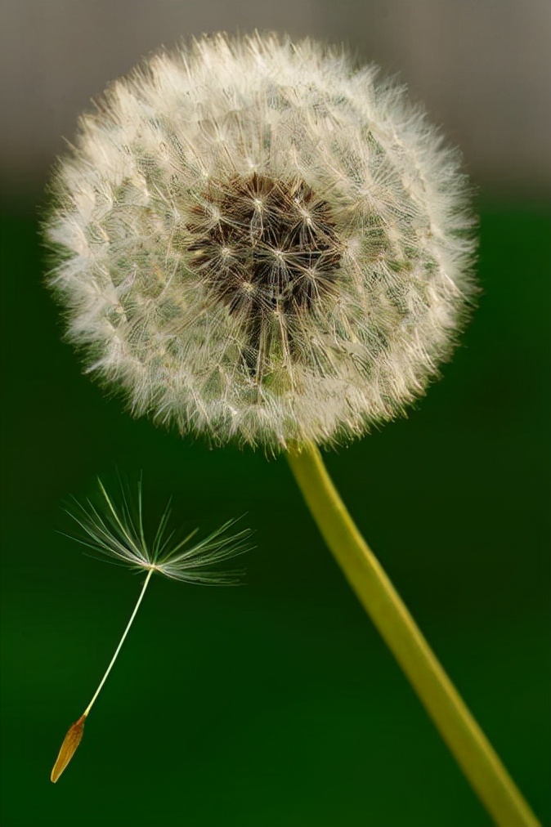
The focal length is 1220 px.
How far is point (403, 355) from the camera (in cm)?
8.2
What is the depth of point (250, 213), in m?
0.078
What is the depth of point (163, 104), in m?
0.083
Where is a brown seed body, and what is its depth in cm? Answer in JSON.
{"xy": [68, 748], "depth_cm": 7.4}
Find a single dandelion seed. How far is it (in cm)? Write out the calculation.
Position in the image: (150, 560)
Edge pixels: (51, 775), (169, 507)
Apparent size = sqrt((169 - 51)**2 + (775 - 507)**2) = 293 px
Physical size ~ 2.1 cm
Depth = focal length * physical size / apparent size = 1220 * 2.1 / 293 = 8.7 cm
